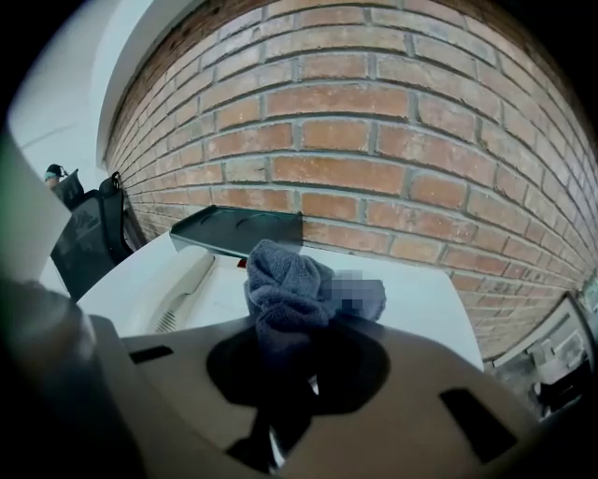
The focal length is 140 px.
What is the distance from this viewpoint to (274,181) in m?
0.259

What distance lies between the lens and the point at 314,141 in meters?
0.201

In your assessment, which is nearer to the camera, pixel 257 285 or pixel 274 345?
pixel 274 345

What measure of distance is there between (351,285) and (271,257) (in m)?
0.057

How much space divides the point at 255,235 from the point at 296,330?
6.84 inches

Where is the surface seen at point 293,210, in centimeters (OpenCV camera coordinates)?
(-1.5, -5.7, 27.7)

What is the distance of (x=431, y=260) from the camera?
22.5 centimetres

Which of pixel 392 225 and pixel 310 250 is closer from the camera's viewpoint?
pixel 392 225

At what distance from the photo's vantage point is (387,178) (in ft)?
0.632

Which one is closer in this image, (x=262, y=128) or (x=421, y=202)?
(x=421, y=202)

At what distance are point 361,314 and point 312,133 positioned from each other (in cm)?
24.8

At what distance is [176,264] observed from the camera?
132mm

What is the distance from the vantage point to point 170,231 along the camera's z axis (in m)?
0.224

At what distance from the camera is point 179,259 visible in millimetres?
138

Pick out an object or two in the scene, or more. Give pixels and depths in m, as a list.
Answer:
- bunched grey-blue cloth (285,288): 0.083 m

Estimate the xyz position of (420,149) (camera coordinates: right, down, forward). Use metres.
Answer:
(0.178, -0.134, 0.153)

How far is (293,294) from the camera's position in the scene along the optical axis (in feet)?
0.264

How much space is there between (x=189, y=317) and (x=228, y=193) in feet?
0.929
